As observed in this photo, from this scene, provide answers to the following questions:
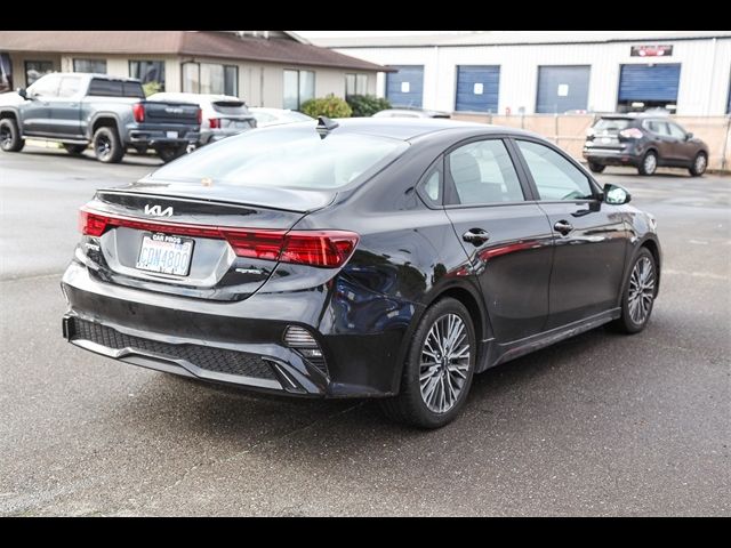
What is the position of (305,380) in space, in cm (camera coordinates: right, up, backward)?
(-27, -48, -394)

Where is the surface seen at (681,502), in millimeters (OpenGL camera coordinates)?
(1372, -995, -3768)

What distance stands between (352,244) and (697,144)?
2455 centimetres

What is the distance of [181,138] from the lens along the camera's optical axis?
20.4 metres

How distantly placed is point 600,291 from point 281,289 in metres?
2.94

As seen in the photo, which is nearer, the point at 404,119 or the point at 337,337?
the point at 337,337

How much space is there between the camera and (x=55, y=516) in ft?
11.4

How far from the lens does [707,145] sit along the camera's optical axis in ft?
93.6

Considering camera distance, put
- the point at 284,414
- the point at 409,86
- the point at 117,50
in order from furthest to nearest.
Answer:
the point at 409,86 > the point at 117,50 > the point at 284,414

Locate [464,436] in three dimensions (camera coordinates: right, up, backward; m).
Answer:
(0.51, -0.84, -4.48)

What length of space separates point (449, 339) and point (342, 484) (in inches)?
42.2

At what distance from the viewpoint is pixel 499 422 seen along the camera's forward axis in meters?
4.70

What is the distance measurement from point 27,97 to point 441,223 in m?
19.9

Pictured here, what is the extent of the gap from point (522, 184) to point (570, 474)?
200 centimetres

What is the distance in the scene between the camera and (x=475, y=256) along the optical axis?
4684 millimetres

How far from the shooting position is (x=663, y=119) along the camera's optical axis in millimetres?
25641

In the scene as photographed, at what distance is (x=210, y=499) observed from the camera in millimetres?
3662

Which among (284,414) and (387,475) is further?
(284,414)

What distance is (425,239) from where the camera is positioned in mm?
4391

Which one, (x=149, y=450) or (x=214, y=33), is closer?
(x=149, y=450)

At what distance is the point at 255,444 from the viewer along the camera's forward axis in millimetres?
4285

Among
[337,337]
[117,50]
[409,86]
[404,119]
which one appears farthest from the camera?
[409,86]

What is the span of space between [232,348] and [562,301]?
2.47 meters
